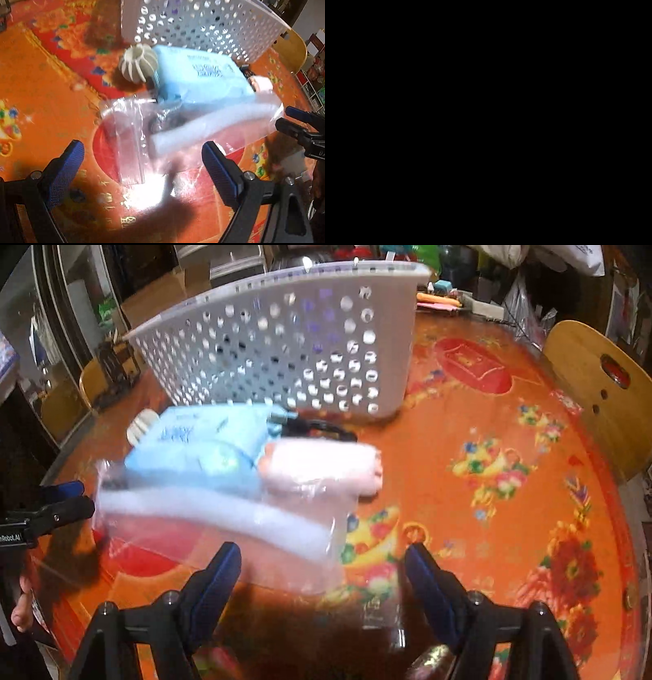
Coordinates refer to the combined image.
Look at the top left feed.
Q1. how wide the ribbed ball at <138, 62> is? (in centimeters) Answer in JSON.
A1. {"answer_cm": 4.3}

